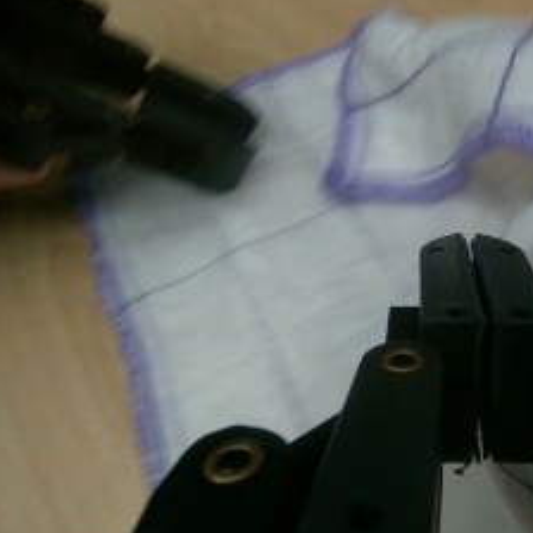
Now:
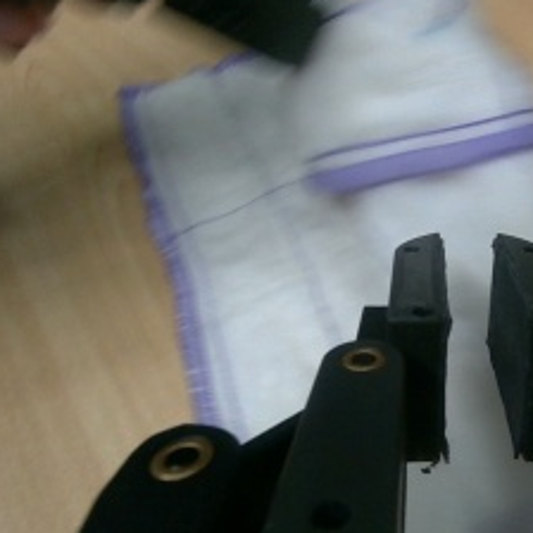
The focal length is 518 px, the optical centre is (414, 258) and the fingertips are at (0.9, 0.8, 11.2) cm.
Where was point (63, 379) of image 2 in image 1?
out of view
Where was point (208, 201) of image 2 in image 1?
[162, 265]
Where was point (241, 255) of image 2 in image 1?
[200, 323]
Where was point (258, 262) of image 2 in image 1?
[217, 332]
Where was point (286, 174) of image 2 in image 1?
[244, 234]
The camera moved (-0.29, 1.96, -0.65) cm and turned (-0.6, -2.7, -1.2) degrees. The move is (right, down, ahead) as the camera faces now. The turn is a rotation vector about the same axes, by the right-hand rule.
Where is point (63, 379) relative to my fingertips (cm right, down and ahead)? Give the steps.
Same point in image 1: out of view, so can't triangulate
Estimated depth ≈ 16.1 cm
Right of the camera = (x - centre x) * depth / focal length = (63 - 414) * 16.1 / 518 = -10.9 cm
Down from the camera = (y - centre y) * depth / focal length = (379 - 258) * 16.1 / 518 = 3.8 cm
Offset = (right, down, depth) - fingertips = (-10.9, 3.8, 16.1) - (0.9, 0.8, 11.2) = (-11.8, 3.0, 4.9) cm
Would the fingertips close on that exact spot? no
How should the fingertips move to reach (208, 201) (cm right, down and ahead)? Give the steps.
Same point in image 1: (162, 265)
Lens distortion: small
Corrected for the turn = (162, 265) rotated by (0.6, 2.7, 1.2) degrees = (192, 255)
Parallax in y = 255 - 201 = 54 px
Pixels from centre = 255 - 258 = -3 px
Depth = (focal length * move down - pixels from centre * move ahead) / parallax = (518 * 1.96 - (-3) * (-0.65)) / 54 = (1015.28 - 1.95) / 54 = 1013.33 / 54 = 18.8 cm
Right of the camera = (x - centre x) * depth / focal length = (208 - 414) * 18.8 / 518 = -7.5 cm
Down from the camera = (y - centre y) * depth / focal length = (201 - 258) * 18.8 / 518 = -2.1 cm
Offset = (right, down, depth) - fingertips = (-7.5, -2.1, 18.8) - (0.9, 0.8, 11.2) = (-8.4, -2.9, 7.6) cm
Would the fingertips close on that exact spot? no
